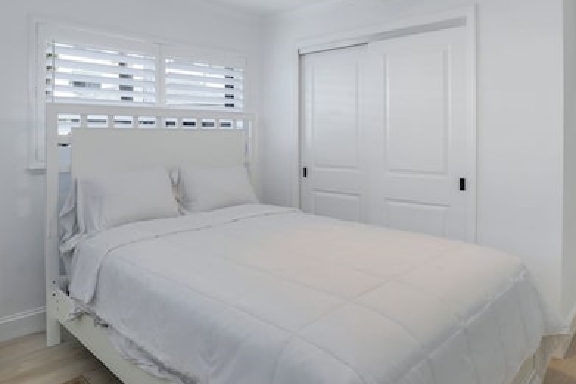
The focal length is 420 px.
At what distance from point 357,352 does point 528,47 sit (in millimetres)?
2330

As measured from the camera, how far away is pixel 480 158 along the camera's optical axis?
9.63ft

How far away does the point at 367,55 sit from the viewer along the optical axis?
3.47 meters

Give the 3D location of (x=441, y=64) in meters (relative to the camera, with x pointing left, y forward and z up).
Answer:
(-1.10, 3.06, 0.94)

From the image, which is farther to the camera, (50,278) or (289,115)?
(289,115)

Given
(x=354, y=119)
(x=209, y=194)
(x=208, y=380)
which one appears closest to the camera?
(x=208, y=380)

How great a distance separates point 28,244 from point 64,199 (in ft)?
1.26

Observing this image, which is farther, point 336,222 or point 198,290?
point 336,222

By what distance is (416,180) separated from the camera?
330 centimetres

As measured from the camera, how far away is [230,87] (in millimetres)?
3935

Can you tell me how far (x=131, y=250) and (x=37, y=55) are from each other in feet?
5.13

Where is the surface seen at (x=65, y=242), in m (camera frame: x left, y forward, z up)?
(1.35, 2.53, -0.30)

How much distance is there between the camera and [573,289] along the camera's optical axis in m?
3.09

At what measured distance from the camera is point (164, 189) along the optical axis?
9.29 ft

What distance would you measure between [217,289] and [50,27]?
2225mm

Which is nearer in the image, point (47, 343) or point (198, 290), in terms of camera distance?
point (198, 290)

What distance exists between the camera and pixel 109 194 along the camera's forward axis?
2.55 meters

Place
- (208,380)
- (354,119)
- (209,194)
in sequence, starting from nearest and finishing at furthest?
(208,380)
(209,194)
(354,119)

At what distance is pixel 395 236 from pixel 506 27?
1.55 metres

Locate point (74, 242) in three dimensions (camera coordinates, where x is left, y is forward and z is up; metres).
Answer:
(1.25, 2.44, -0.28)

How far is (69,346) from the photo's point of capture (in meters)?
2.66

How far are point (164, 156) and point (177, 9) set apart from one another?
1.30m

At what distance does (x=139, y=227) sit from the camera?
2.46 m
